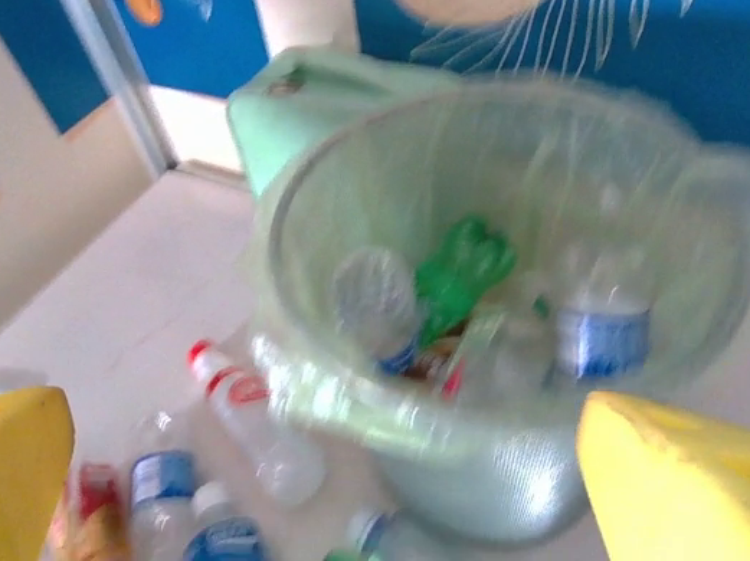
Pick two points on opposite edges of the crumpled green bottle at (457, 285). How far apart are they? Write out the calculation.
Physical span ≈ 5.5 cm
Edge pixels: (428, 257), (476, 303)
Span in pixels = √((476 - 428)² + (303 - 257)²) = 66 px
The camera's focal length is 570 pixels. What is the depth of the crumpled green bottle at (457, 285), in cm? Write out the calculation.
Distance from the camera = focal length · physical span / span in pixels = 570 · 5.5 / 66 = 47.5 cm
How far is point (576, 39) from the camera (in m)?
0.462
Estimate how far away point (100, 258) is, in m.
0.779
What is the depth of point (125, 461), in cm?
55.9
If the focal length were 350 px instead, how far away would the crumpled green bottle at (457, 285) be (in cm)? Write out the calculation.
Distance from the camera = focal length · physical span / span in pixels = 350 · 5.5 / 66 = 29.2 cm
